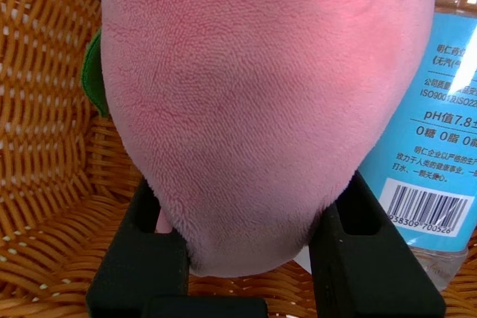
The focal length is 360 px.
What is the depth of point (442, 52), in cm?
12.1
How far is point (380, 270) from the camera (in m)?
0.067
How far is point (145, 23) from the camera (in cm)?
7.0
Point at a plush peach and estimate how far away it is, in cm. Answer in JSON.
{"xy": [258, 78], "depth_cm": 6.7}
